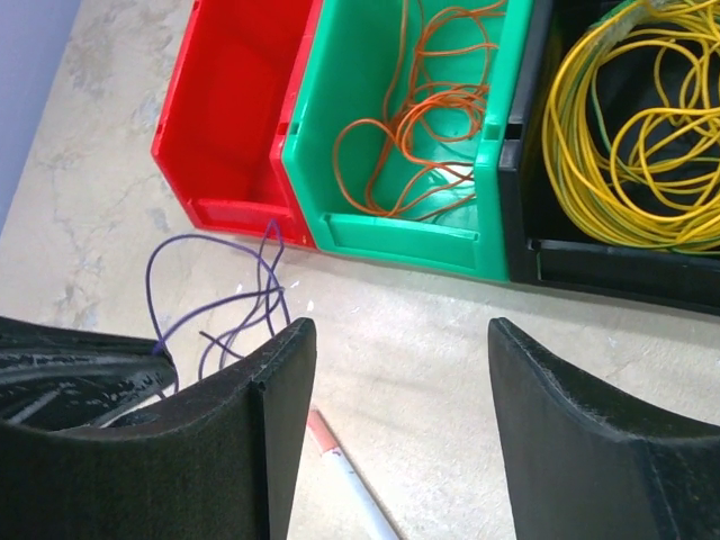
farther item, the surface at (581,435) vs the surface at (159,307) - the surface at (159,307)
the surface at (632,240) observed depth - 20.0 cm
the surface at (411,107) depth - 31.1 cm
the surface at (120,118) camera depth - 52.3 cm
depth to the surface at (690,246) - 19.7 cm
